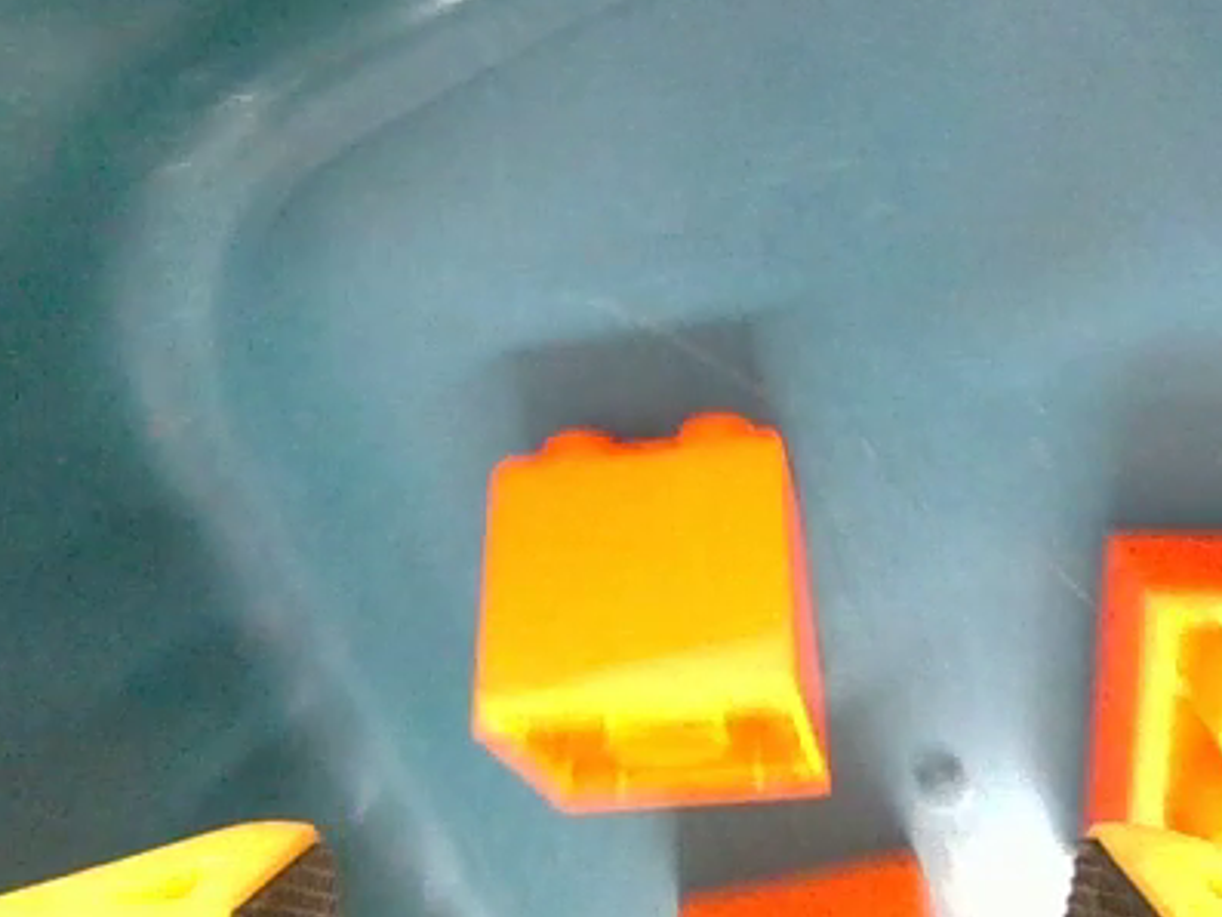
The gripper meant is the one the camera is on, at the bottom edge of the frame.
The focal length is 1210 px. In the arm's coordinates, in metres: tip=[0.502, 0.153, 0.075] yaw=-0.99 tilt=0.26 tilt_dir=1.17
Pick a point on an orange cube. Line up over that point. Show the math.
Orange cube: pixel (644, 620)
Where the gripper would land: (736, 733)
Offset right in the picture ≈ -0.009 m
Offset up in the picture ≈ 0.010 m
Picture right, in the arm's axes = (cos(yaw), sin(yaw)) = (cos(-0.99), sin(-0.99)) = (0.549, -0.836)
Picture up, in the arm's axes = (-sin(yaw), cos(yaw)) = (0.836, 0.549)
Move = offset right × picture right + offset up × picture up = -0.009 × (0.549, -0.836) + 0.010 × (0.836, 0.549) = (0.003, 0.013) m
New position = tip + move = (0.502, 0.153) + (0.003, 0.013) = (0.505, 0.166) m
Distance to move = √(0.003² + 0.013²) = 0.013 m
Lined up before the move (within 0.02 m)? 0.013 < 0.02, so yes
